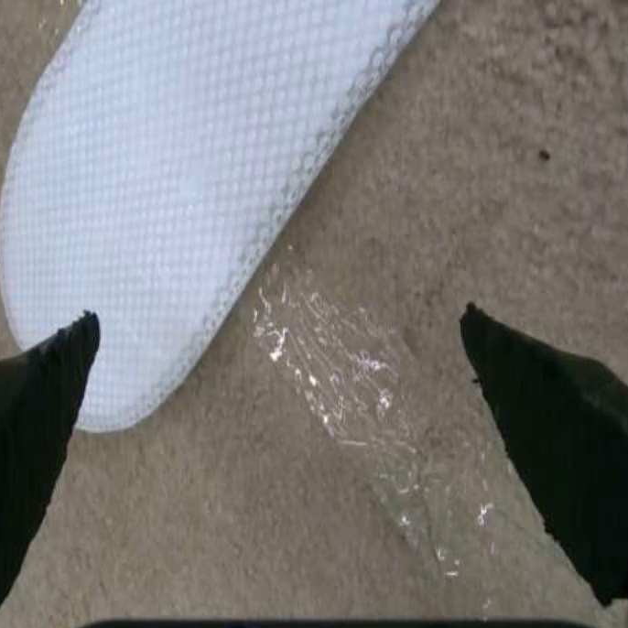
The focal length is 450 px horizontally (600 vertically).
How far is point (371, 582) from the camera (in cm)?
16.4
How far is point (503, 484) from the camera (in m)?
0.14
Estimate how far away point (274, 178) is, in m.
0.16
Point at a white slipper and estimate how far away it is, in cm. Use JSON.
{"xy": [191, 175], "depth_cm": 17.3}
